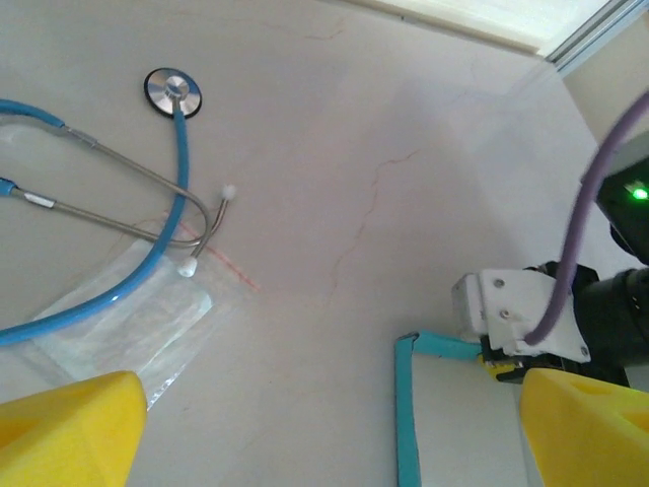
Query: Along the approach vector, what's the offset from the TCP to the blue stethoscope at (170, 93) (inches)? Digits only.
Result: 10.7
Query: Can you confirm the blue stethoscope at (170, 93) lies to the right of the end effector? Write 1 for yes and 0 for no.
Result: 0
